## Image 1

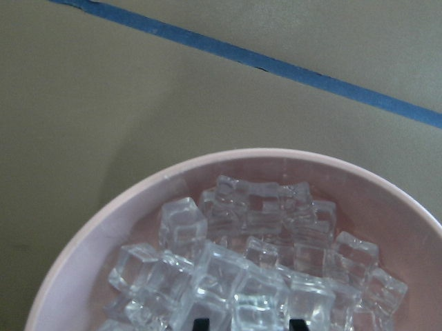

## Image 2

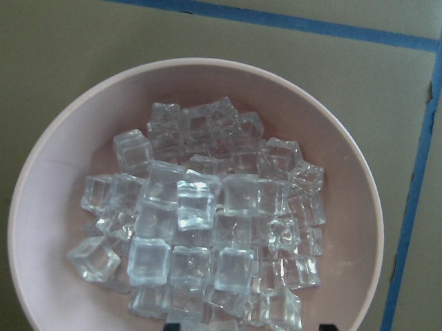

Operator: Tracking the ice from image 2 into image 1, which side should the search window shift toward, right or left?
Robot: right
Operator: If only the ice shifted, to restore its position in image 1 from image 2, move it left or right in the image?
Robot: right
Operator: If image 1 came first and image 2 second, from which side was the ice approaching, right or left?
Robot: right
